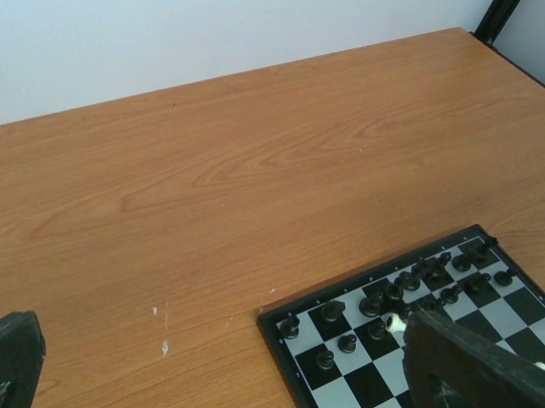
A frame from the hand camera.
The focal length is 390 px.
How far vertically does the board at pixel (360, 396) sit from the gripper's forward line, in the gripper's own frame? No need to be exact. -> 22 centimetres down.
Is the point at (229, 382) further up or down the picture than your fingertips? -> In the picture, the point at (229, 382) appears further down.
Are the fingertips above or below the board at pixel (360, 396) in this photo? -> The fingertips appear above the board at pixel (360, 396) in the photo.
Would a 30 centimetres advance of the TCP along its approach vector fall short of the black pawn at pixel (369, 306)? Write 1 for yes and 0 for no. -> 0
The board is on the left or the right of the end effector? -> Right, that's it.
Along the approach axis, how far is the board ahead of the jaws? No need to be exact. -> 16 centimetres ahead.
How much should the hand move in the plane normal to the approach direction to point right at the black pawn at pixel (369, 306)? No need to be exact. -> The gripper should go 14 centimetres right and 18 centimetres down.
